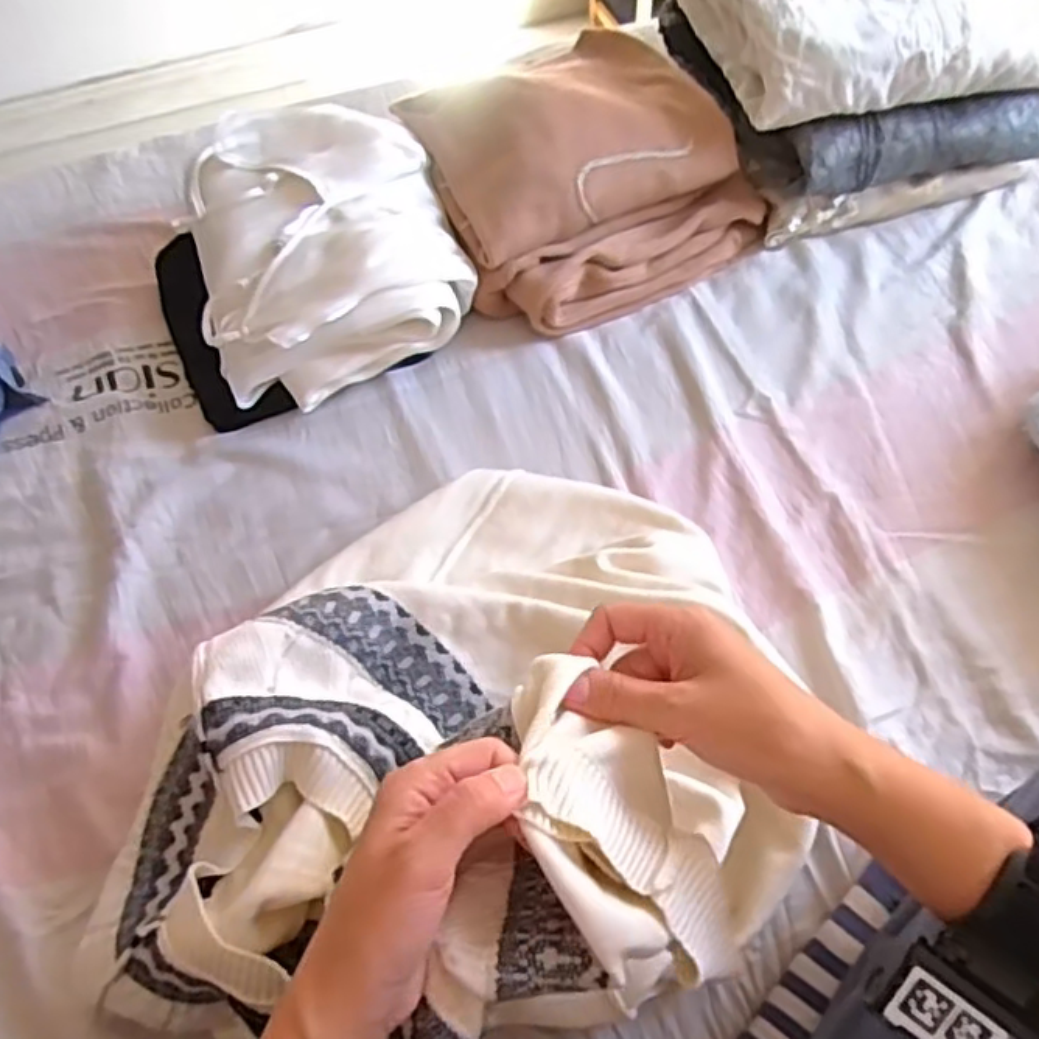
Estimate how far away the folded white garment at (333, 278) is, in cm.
70.0
